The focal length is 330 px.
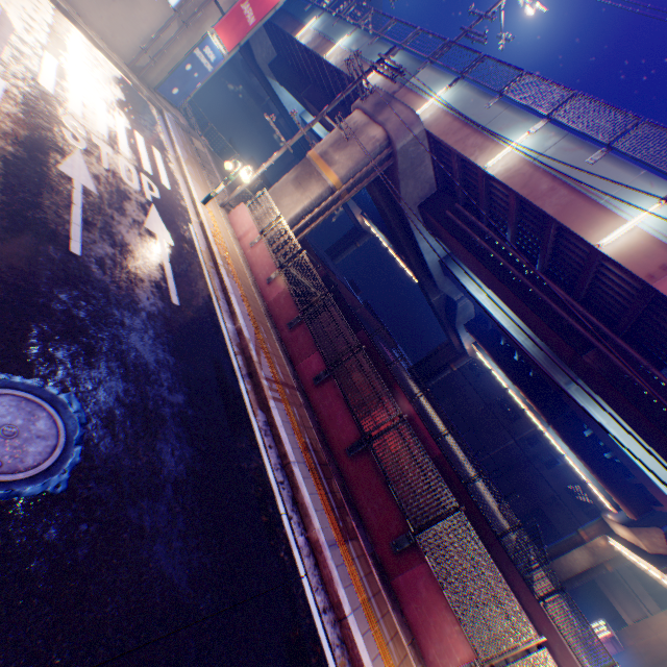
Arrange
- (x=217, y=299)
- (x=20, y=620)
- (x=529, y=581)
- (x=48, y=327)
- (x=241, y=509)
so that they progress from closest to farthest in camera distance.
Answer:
(x=20, y=620) → (x=48, y=327) → (x=241, y=509) → (x=217, y=299) → (x=529, y=581)

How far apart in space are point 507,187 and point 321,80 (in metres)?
20.6

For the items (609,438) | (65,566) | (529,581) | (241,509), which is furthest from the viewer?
(609,438)

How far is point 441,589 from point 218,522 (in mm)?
5021

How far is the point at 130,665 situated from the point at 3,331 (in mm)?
3849

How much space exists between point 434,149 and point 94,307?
15.5 metres

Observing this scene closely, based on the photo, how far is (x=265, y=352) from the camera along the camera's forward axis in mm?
9508

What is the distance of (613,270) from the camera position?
10164 mm

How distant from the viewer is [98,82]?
42.2 feet

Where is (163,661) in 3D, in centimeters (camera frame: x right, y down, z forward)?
(-169, 326, 331)

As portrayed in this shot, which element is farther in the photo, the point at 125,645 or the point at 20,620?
the point at 125,645

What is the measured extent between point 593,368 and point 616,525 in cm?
2130

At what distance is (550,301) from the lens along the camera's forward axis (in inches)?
500

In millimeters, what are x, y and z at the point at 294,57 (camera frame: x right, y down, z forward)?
(-3301, -23286, 28172)

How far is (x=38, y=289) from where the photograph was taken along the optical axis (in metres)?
4.79

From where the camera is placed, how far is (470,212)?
16.1 meters

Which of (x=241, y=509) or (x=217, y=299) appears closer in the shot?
(x=241, y=509)

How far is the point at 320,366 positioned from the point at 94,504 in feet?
22.7

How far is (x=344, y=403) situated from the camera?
933 cm

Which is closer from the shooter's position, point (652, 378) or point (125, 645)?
point (125, 645)

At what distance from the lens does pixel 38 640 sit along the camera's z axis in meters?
2.71

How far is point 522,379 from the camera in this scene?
27.3 metres

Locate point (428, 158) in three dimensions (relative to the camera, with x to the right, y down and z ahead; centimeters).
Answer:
(451, -826, 1579)
